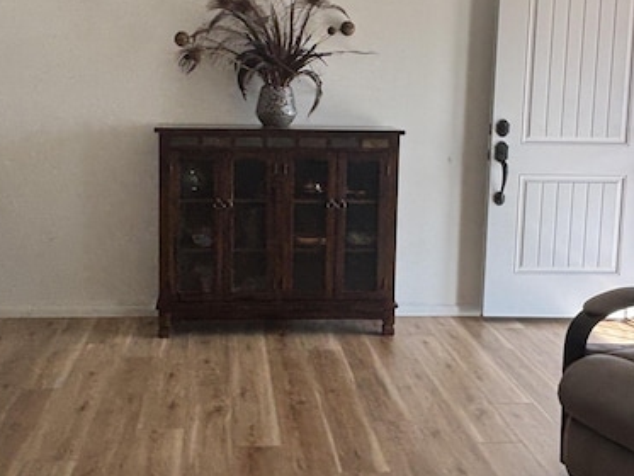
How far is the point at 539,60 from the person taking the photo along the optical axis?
4.41 meters

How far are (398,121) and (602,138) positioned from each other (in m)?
1.12

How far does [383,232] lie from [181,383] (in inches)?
51.8

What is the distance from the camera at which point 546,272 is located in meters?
4.62

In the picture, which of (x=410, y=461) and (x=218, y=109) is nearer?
(x=410, y=461)

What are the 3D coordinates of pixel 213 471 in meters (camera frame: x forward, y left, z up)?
(2.78, 0.35, -0.78)

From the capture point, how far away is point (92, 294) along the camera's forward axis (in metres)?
4.48

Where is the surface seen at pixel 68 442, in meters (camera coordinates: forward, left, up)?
(2.96, 0.90, -0.74)

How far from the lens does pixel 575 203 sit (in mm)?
4577

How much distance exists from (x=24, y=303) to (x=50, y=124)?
100cm

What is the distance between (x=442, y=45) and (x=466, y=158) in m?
0.65

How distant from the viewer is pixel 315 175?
4.15 metres

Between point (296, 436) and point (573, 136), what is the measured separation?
7.97 ft

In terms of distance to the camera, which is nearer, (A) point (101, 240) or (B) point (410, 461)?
(B) point (410, 461)

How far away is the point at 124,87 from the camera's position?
14.1 ft

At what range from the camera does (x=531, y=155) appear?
14.8 feet

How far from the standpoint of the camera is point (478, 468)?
114 inches

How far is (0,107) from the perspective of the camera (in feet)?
13.9

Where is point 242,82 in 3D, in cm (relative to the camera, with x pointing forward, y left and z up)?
(431, 40, 84)

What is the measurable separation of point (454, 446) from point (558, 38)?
2.41 metres
